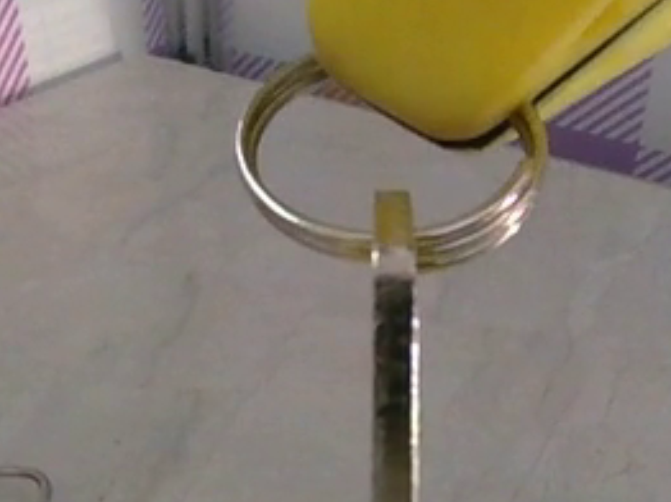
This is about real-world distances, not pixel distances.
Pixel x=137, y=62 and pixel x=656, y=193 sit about 40 cm from each other.
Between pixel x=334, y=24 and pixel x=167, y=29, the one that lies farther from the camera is pixel x=167, y=29.
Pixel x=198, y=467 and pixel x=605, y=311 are 21 cm apart.
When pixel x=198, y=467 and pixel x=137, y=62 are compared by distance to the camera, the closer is pixel x=198, y=467.
